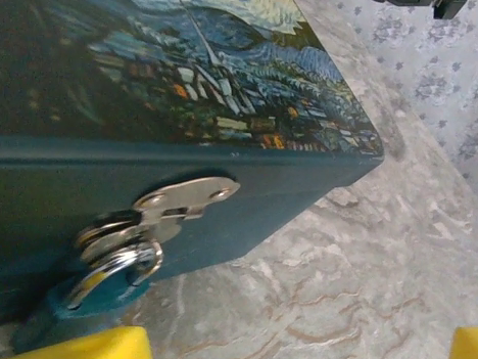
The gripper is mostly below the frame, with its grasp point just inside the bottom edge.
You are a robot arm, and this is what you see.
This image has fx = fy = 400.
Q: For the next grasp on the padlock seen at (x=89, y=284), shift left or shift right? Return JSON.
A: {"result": "left"}
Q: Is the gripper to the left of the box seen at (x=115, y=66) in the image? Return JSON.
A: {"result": false}
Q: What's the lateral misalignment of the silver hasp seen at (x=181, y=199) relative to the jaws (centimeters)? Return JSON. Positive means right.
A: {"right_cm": -2.3}
